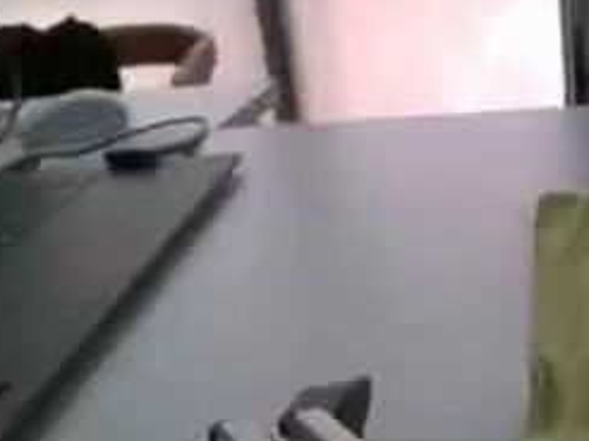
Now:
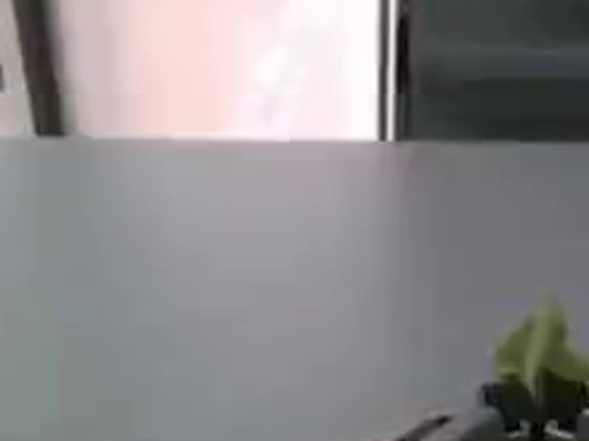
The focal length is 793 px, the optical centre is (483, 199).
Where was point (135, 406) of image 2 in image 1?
[393, 247]
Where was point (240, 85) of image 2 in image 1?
[446, 103]
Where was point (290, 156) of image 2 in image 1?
[485, 121]
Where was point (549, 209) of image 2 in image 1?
out of view
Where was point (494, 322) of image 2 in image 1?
out of view
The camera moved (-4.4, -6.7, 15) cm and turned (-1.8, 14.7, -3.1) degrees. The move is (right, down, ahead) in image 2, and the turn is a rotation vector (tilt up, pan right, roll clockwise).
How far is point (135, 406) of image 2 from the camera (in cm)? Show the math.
Match in image 1: (393, 247)
Lens distortion: small
With the camera's turn undone = (393, 247) rotated by (1.8, -14.7, 3.1) degrees = (174, 213)
Disparity in y = 213 - 406 = -193 px
Pixels from centre = 213 - 199 = 14 px
Depth = (focal length × move down - pixels from centre × move ahead) / disparity = (793 × (-6.7) - 14 × 15) / (-193) = (-5313.1 - 210) / (-193) = -5523.1 / (-193) = 28.6 cm
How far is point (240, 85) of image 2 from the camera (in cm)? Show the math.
Match in image 1: (446, 103)
Lens distortion: small
With the camera's turn undone = (446, 103) rotated by (1.8, -14.7, 3.1) degrees = (241, 65)
Disparity in y = 65 - 85 = -20 px
Pixels from centre = 65 - 199 = -134 px
Depth = (focal length × move down - pixels from centre × move ahead) / disparity = (793 × (-6.7) - (-134) × 15) / (-20) = (-5313.1 - (-2010)) / (-20) = -3303.1 / (-20) = 165.2 cm
